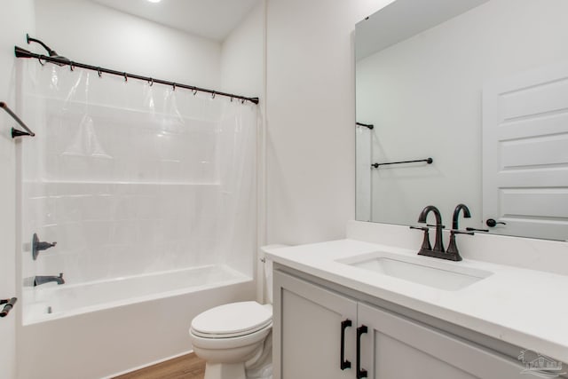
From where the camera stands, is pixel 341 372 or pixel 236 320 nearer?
pixel 341 372

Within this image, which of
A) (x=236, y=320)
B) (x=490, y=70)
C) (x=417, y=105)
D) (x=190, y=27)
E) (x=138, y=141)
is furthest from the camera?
(x=190, y=27)

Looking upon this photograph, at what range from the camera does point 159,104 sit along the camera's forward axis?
7.23 ft

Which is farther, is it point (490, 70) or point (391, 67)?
point (391, 67)

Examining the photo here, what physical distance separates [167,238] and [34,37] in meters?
1.81

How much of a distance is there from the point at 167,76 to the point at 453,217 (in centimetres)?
279

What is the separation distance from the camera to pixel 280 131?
2.15m

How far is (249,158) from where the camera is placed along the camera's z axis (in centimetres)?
240

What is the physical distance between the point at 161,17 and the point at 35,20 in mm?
955

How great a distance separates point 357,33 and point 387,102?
1.36 ft

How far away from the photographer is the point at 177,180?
7.82 ft

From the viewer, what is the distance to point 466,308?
1.98 ft

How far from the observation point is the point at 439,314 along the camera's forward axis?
2.04ft

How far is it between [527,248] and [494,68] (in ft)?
2.11

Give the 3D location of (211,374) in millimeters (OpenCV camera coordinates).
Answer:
(-390, 996, 1516)

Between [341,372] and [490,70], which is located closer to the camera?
[341,372]

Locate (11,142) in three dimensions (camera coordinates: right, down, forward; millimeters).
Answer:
(-1358, -235, 1402)

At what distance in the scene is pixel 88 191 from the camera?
205cm

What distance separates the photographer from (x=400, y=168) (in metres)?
1.35

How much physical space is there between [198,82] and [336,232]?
228cm

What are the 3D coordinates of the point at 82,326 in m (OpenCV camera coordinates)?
(-1.19, 0.81, 1.66)

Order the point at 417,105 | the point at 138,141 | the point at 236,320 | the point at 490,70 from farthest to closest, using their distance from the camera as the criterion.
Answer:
the point at 138,141 → the point at 236,320 → the point at 417,105 → the point at 490,70

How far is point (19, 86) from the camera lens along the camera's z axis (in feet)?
5.12
